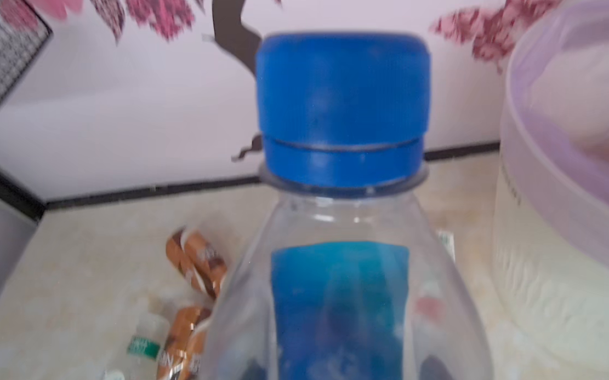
Prompt: Say the depth of the spot at [175, 55]. Report lengths in meters.
Response: 0.555 meters

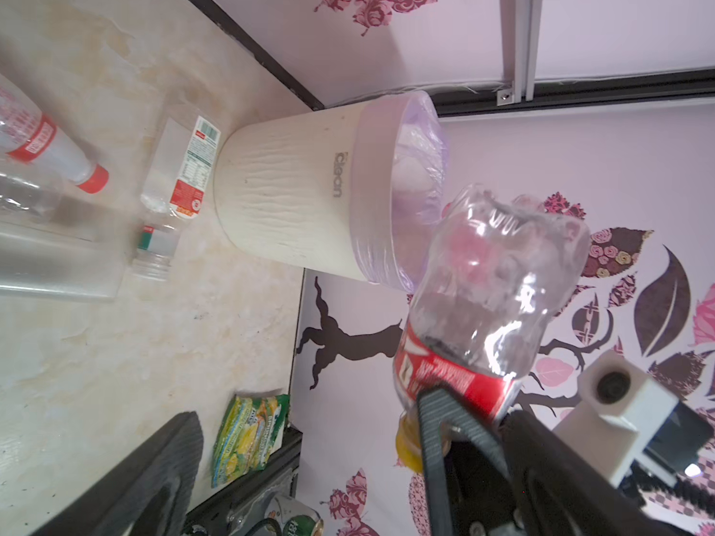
Prompt: Say the depth of the spot at [5, 39]. Report lengths in meters.
Response: 0.271 meters

